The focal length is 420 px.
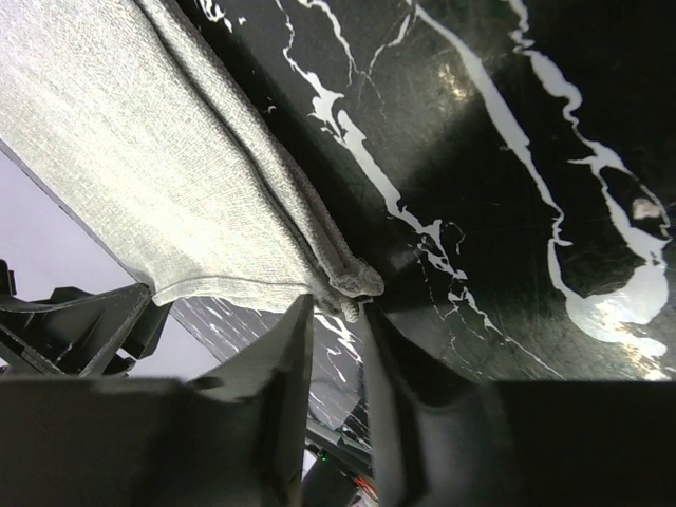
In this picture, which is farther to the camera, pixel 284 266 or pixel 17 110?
pixel 17 110

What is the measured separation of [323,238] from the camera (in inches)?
4.94

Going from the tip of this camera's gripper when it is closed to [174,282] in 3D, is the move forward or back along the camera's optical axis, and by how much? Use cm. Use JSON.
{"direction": "forward", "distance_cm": 13.5}

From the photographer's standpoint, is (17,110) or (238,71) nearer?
(238,71)

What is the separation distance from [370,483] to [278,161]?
0.46 meters

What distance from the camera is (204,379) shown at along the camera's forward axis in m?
0.08

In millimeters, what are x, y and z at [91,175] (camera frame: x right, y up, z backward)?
(-166, 54, -271)

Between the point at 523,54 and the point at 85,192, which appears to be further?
the point at 85,192

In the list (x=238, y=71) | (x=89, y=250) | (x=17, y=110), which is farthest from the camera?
(x=89, y=250)

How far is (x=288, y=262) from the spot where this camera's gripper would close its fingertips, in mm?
27

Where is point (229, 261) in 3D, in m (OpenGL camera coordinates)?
(-0.057, -0.002, -0.210)

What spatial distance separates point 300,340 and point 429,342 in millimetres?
52

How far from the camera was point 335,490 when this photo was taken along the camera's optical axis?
0.48m

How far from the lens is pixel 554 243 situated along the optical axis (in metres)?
0.08

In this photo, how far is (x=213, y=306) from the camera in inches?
14.17

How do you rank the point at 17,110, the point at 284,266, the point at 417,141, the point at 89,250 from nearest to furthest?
the point at 417,141
the point at 284,266
the point at 17,110
the point at 89,250

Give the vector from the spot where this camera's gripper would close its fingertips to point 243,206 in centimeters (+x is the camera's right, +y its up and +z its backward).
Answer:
(-3.4, 3.8, -0.1)

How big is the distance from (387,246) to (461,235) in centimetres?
2.7

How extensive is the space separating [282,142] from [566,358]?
0.09 metres

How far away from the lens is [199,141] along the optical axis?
135 mm

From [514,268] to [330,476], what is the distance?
18.66 inches

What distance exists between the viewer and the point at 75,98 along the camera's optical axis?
18.6cm

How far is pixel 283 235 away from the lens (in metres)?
0.14

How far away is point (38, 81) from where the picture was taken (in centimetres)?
20.3

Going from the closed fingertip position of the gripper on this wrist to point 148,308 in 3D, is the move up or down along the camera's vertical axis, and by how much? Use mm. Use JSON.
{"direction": "down", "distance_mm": 23}

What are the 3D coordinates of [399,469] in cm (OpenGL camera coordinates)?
(1.0, -3.6, -6.9)
